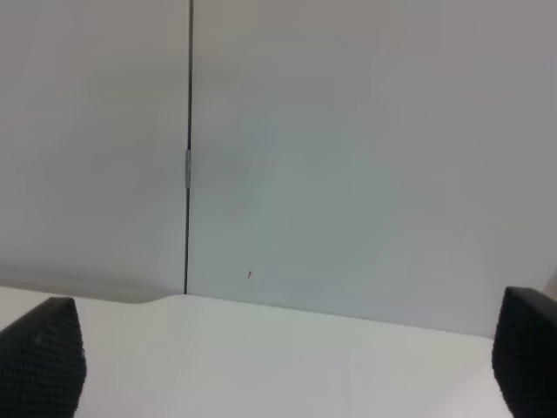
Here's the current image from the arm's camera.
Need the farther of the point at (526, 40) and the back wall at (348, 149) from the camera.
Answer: It's the back wall at (348, 149).
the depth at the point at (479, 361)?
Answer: Around 60.5 centimeters.
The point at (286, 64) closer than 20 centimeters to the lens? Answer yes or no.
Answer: No
